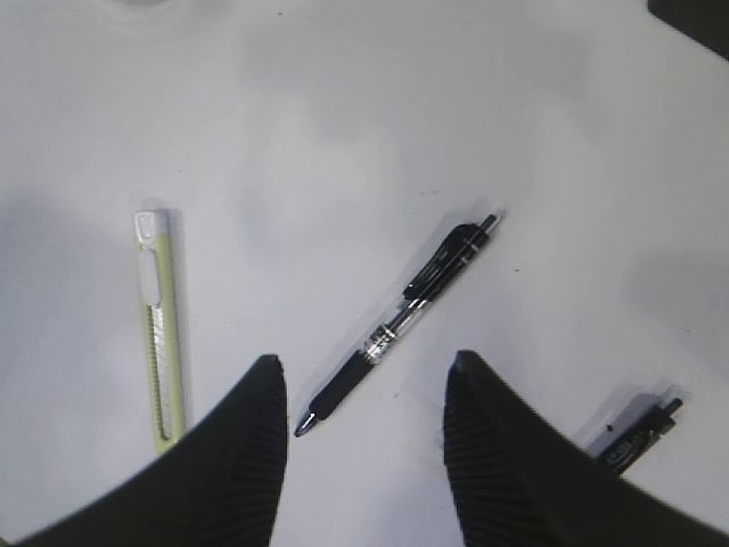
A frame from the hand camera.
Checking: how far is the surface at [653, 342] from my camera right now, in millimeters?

262 millimeters

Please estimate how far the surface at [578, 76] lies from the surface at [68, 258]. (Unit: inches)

10.8 inches

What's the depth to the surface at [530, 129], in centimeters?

26.6 centimeters

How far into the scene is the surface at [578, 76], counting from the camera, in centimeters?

26.2 centimeters

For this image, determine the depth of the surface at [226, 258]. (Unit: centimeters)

28.9 centimeters

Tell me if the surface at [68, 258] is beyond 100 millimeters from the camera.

yes

